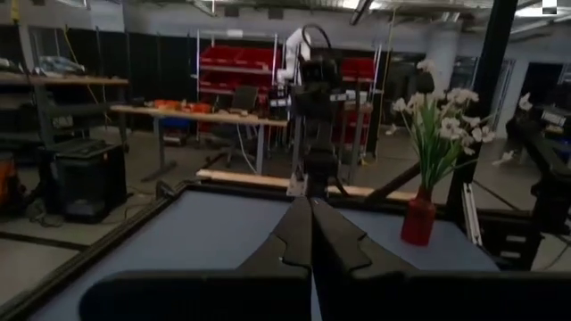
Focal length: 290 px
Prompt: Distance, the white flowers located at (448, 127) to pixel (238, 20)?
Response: 15.1 feet

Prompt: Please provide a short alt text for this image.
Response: A robot gripper extends over a grey table holding a vase of flowers in a dimly lit workshop.

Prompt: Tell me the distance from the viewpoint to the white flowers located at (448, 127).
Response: 1.6 feet

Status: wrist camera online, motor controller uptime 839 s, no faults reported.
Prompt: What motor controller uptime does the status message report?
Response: The reported motor controller uptime is 839 s.

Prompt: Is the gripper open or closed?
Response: Closed

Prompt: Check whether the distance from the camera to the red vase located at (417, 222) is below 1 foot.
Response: No

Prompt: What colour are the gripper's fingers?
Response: Black

